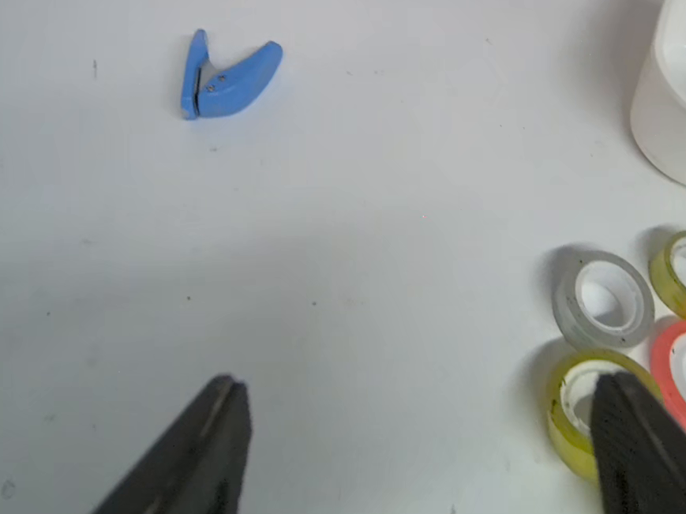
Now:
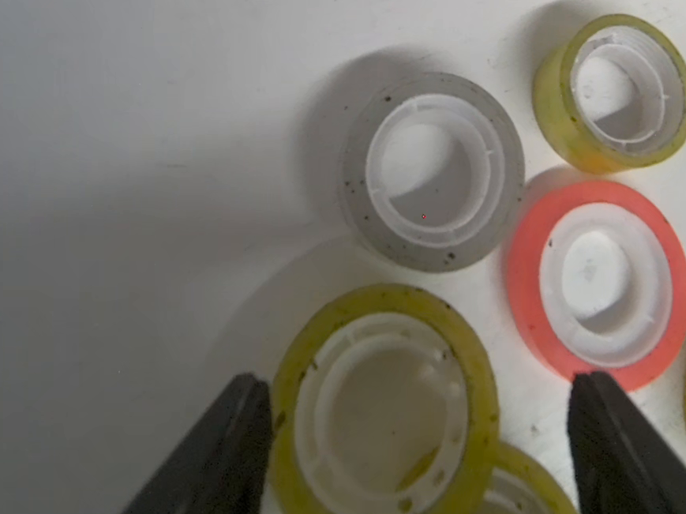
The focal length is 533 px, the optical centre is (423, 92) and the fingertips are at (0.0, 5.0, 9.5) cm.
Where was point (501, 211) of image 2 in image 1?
[644, 326]
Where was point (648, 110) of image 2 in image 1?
out of view
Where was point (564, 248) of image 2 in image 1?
[681, 356]
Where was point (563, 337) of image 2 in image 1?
out of view
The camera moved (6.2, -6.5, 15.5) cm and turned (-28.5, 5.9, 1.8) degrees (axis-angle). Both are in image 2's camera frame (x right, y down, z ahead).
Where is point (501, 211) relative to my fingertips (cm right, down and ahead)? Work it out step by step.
In image 1: (644, 326)
Lens distortion: small, but non-square pixels can throw off triangulation
Estimated depth ≈ 13.2 cm
Right of the camera ≈ 1.9 cm
Down from the camera ≈ 2.8 cm
From the fingertips = (right, down, depth) − fingertips = (1.9, 2.8, 13.2) − (0.0, 5.0, 9.5) = (1.9, -2.2, 3.7) cm
If I closed now, would that point be between the fingertips? no
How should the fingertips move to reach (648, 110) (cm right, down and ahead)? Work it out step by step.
In image 1: out of view, so can't triangulate
Estimated depth ≈ 16.1 cm
Right of the camera = (x − centre x) × depth / focal length = (648 − 423) × 16.1 / 533 = 6.8 cm
Down from the camera = (y − centre y) × depth / focal length = (110 − 92) × 16.1 / 533 = 0.5 cm
From the fingertips = (right, down, depth) − fingertips = (6.8, 0.5, 16.1) − (0.0, 5.0, 9.5) = (6.8, -4.5, 6.6) cm
If I closed now, would that point be between the fingertips? no
